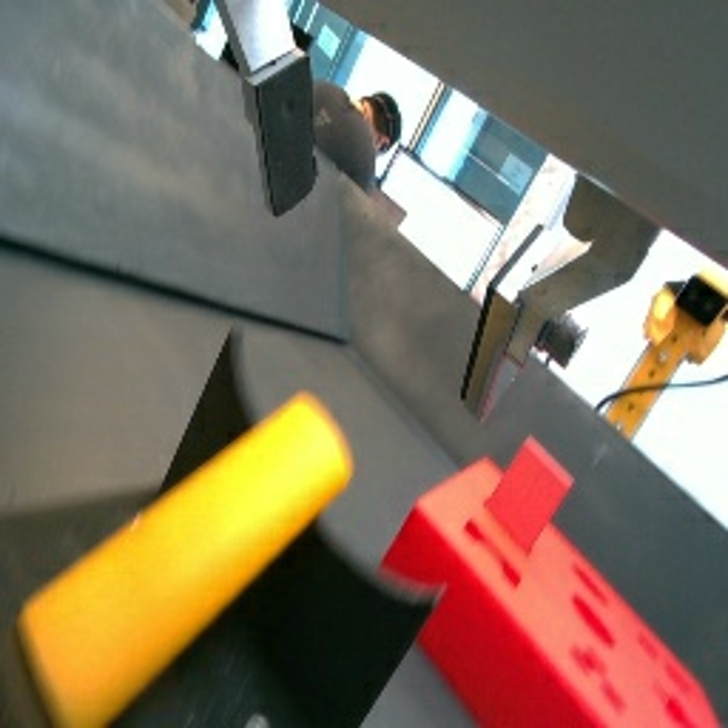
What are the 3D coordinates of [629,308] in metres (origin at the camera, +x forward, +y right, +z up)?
(2.308, 1.437, 0.218)

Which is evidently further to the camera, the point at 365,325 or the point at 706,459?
the point at 706,459

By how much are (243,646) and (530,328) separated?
0.469 feet

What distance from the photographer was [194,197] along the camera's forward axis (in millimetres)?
410

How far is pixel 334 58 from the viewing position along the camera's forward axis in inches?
143.03

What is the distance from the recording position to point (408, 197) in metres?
2.59

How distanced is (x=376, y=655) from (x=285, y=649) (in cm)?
3.9

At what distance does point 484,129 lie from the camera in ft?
10.28

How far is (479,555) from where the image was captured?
0.27 meters

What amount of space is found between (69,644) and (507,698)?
0.711ft

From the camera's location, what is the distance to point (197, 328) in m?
0.37

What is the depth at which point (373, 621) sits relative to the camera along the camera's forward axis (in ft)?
0.51

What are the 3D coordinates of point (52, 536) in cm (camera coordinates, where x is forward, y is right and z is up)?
(15.7, -10.8, -4.6)

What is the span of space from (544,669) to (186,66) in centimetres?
46.9

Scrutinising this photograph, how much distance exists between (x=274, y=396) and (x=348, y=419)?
9.6 centimetres

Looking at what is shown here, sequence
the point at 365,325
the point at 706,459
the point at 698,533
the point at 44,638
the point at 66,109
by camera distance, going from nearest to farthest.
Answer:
the point at 44,638 < the point at 66,109 < the point at 698,533 < the point at 365,325 < the point at 706,459

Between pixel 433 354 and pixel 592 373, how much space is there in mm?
2061

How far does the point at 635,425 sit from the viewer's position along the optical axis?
0.55m

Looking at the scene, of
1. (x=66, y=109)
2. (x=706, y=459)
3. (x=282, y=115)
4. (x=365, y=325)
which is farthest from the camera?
(x=706, y=459)

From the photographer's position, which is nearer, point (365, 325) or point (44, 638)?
point (44, 638)

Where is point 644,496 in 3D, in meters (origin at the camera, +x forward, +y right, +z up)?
(0.491, 0.322, -0.111)

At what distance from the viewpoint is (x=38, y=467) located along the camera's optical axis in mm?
182

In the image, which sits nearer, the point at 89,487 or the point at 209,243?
the point at 89,487
